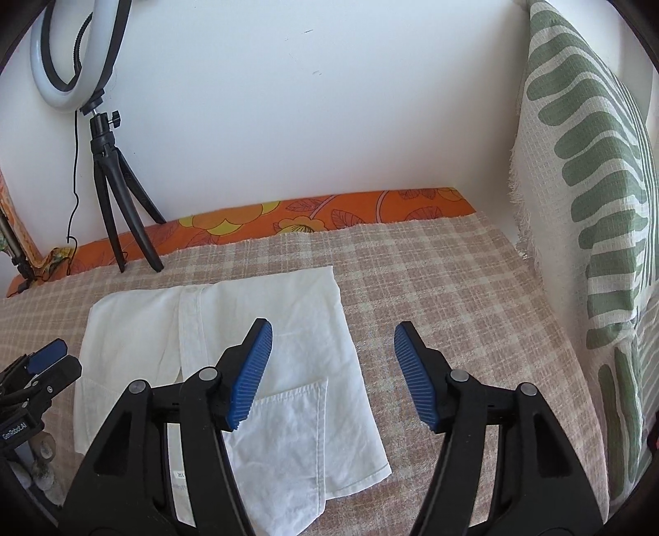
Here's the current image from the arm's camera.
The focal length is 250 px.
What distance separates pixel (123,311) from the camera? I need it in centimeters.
Roughly 17.7cm
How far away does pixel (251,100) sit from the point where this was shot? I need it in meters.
Roughly 0.244m
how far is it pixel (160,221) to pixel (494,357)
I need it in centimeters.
Roughly 46.6cm
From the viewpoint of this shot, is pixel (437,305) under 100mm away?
No
